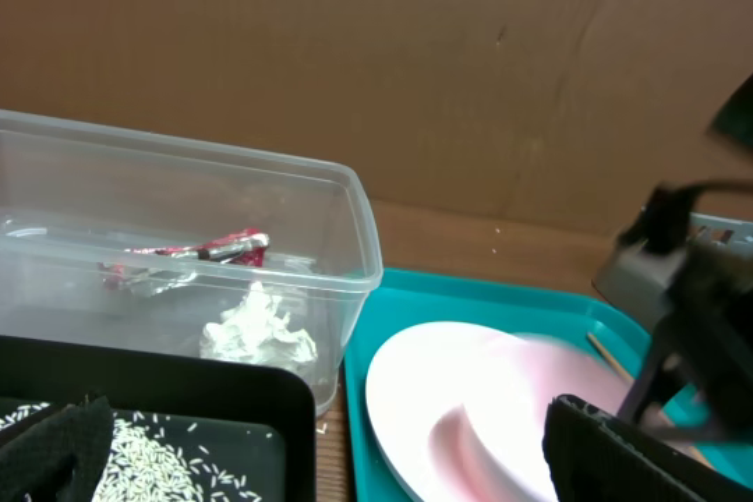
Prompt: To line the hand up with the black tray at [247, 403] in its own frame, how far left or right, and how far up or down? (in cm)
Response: Left 5.0 centimetres / down 13.1 centimetres.

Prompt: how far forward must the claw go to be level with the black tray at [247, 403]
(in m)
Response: ~0.135 metres.

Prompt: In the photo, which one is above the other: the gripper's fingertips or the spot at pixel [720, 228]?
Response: The spot at pixel [720, 228].

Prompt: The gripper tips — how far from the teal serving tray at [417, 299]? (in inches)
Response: ~13.9 inches.

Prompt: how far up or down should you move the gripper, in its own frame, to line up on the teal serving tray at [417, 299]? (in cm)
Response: Down 16.1 centimetres.

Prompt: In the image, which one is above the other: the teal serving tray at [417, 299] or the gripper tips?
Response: The teal serving tray at [417, 299].

